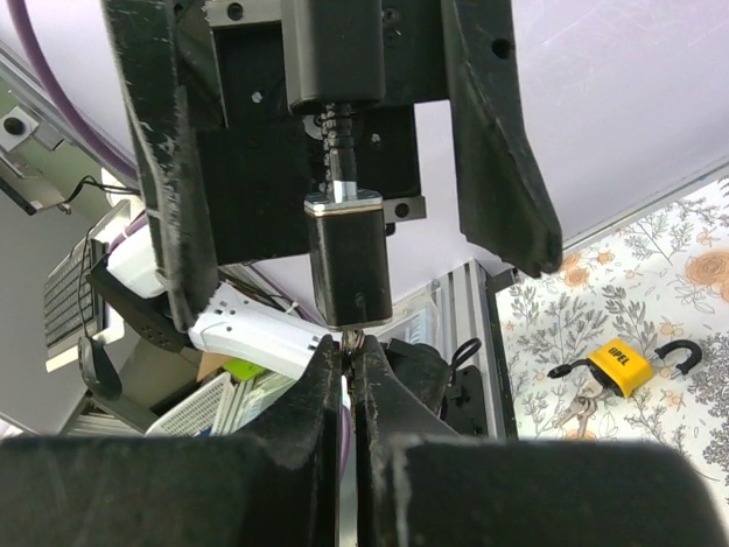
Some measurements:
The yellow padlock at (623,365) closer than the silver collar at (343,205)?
no
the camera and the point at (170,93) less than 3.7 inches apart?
no
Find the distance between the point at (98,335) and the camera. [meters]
Approximately 0.711 meters.
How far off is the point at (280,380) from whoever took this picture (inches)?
Estimated at 36.4 inches.
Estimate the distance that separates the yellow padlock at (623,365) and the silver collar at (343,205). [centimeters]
43.2 centimeters or so.
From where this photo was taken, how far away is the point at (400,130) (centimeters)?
I'd estimate 20.0 centimeters.
